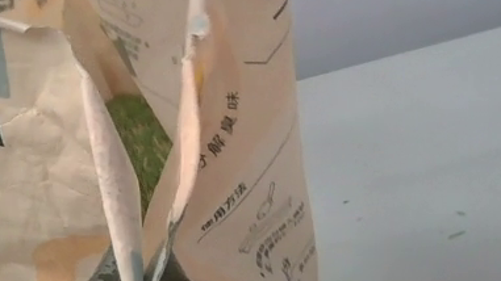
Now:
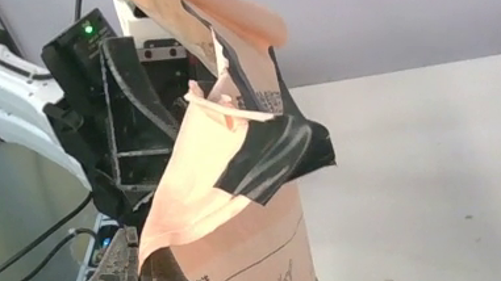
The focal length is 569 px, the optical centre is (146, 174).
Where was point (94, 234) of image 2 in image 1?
out of view
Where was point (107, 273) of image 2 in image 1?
on the gripper
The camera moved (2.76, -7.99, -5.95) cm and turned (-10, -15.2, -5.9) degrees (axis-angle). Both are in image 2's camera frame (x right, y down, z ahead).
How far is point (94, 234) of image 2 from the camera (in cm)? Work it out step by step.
Match in image 1: out of view, so can't triangulate
Depth: about 70.3 cm
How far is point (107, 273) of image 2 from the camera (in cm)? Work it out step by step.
Match in image 1: it moves with the camera, so can't triangulate
Depth: about 11.0 cm
